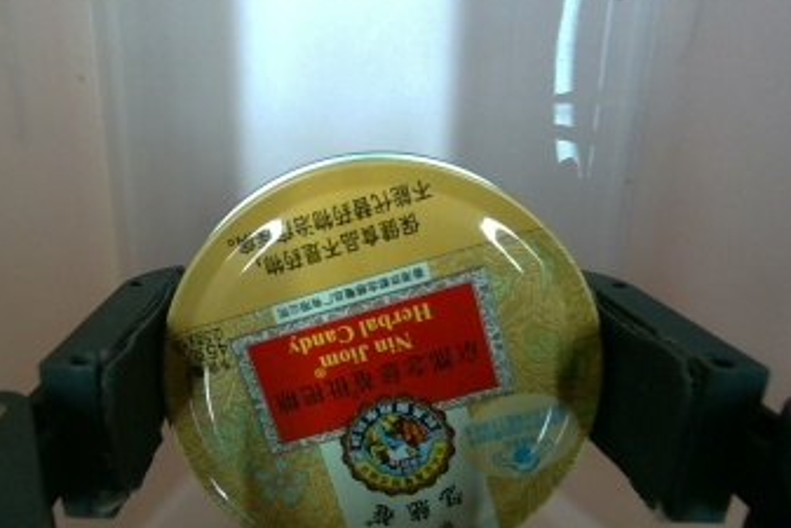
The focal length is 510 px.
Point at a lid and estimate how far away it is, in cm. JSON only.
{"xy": [383, 339], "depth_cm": 6.7}
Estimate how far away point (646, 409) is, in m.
0.067
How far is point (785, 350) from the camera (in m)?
0.152
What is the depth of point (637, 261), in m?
0.142
